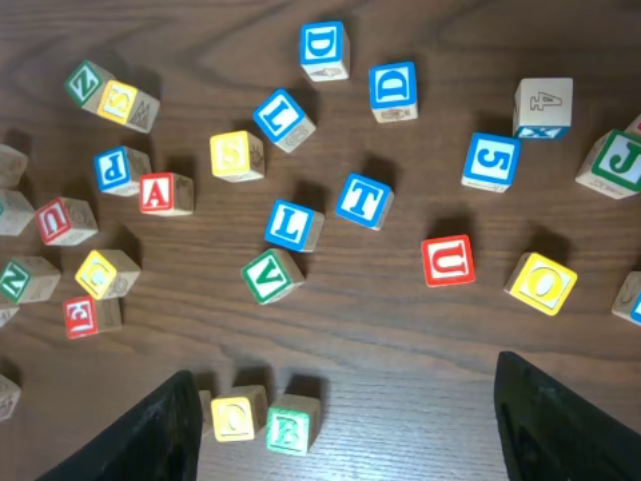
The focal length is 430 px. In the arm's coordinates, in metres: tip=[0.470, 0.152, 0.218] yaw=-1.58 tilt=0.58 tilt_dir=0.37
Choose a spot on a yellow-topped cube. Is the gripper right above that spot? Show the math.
Yellow-topped cube: at (235, 146)
Going straight down, the gripper lands at: (407, 319)
Offset right in the image: about -0.119 m
Offset up in the image: about 0.124 m
Image right, in the arm's axes = (cos(yaw), sin(yaw)) = (cos(-1.58), sin(-1.58)) = (-0.009, -1.000)
Image up, in the arm's axes = (-sin(yaw), cos(yaw)) = (1.000, -0.009)
Move = offset right * image right + offset up * image up = -0.119 * (-0.009, -1.000) + 0.124 * (1.000, -0.009) = (0.125, 0.118) m
Goal = tip + move = (0.470, 0.152) + (0.125, 0.118) = (0.595, 0.270) m
Length of the move = sqrt(0.125^2 + 0.118^2) = 0.172 m
Lined up (within 0.02 m)? 0.172 >= 0.02, so no
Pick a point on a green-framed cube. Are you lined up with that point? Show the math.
Green-framed cube: at (274, 275)
Going straight down, the gripper lands at: (407, 319)
Offset right in the image: about -0.089 m
Offset up in the image: about 0.030 m
Image right, in the arm's axes = (cos(yaw), sin(yaw)) = (cos(-1.58), sin(-1.58)) = (-0.009, -1.000)
Image up, in the arm's axes = (-sin(yaw), cos(yaw)) = (1.000, -0.009)
Move = offset right * image right + offset up * image up = -0.089 * (-0.009, -1.000) + 0.030 * (1.000, -0.009) = (0.031, 0.089) m
Goal = tip + move = (0.470, 0.152) + (0.031, 0.089) = (0.501, 0.241) m
Length of the move = sqrt(0.031^2 + 0.089^2) = 0.094 m
Lined up (within 0.02 m)? 0.094 >= 0.02, so no
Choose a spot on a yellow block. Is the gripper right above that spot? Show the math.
Yellow block: at (544, 282)
Going straight down, the gripper lands at: (407, 319)
Offset right in the image: about 0.085 m
Offset up in the image: about 0.026 m
Image right, in the arm's axes = (cos(yaw), sin(yaw)) = (cos(-1.58), sin(-1.58)) = (-0.009, -1.000)
Image up, in the arm's axes = (-sin(yaw), cos(yaw)) = (1.000, -0.009)
Move = offset right * image right + offset up * image up = 0.085 * (-0.009, -1.000) + 0.026 * (1.000, -0.009) = (0.025, -0.085) m
Goal = tip + move = (0.470, 0.152) + (0.025, -0.085) = (0.495, 0.067) m
Length of the move = sqrt(0.025^2 + (-0.085)^2) = 0.089 m
Lined up (within 0.02 m)? 0.089 >= 0.02, so no
